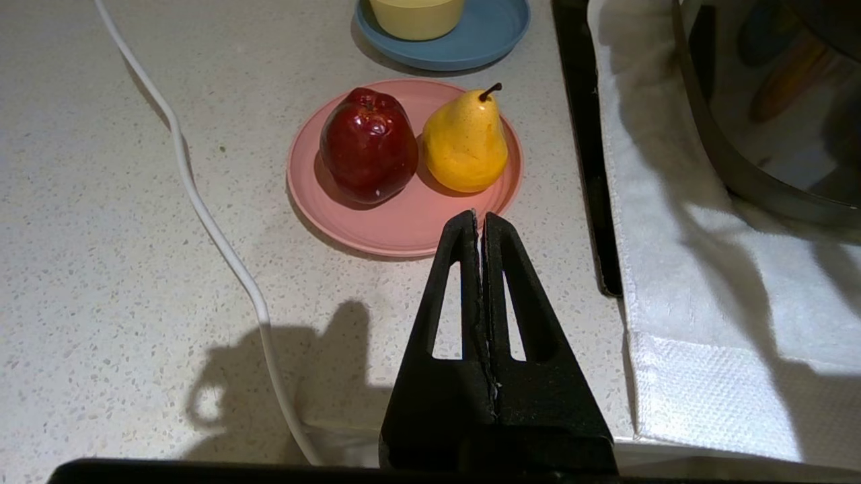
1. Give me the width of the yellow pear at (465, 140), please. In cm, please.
approximately 6.5 cm
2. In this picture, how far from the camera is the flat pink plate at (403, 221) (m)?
approximately 0.362 m
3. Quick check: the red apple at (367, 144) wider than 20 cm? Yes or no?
no
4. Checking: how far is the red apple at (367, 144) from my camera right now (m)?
approximately 0.314 m
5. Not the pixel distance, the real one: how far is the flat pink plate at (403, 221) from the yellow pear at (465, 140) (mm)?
approximately 82 mm
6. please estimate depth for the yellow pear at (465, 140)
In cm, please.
approximately 33.1 cm
